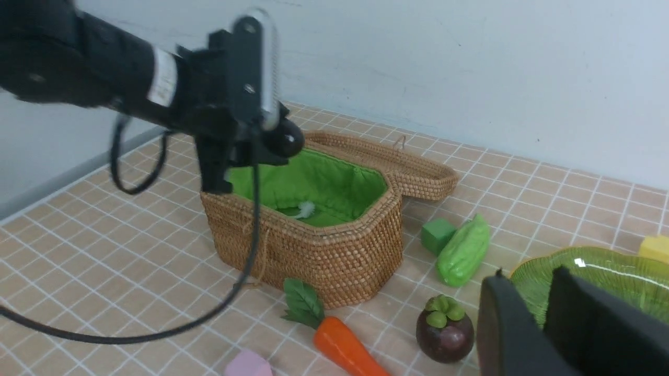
[request] Camera-to-spot at pixel [106, 249] range, in centimetres? Just the number.
[reply] 74.0
[request] Depth reading at the mangosteen at [444, 328], in centimetres? Just the number.
[reply] 50.3
[request] Is the spot at pixel [292, 29] farther from the camera than the spot at pixel [555, 229]?
[reply] yes
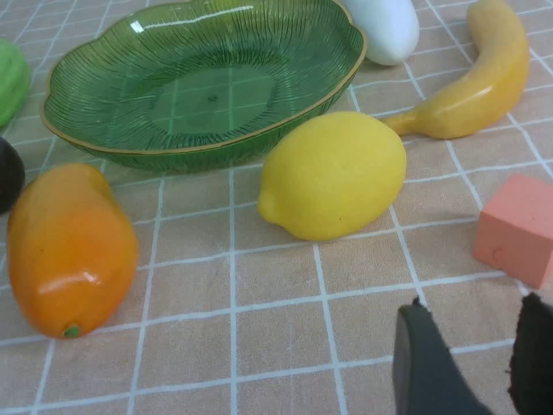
[request] Camera-to-spot at pixel [489, 38] range, in centimetres? Just the number.
[reply] 37.5
[request] Depth reading at the spot at pixel [57, 258], in centimetres? Just the number.
[reply] 24.6
[request] Is the spot at pixel [397, 203] farther from the camera than the salmon cube at [529, 227]?
[reply] yes
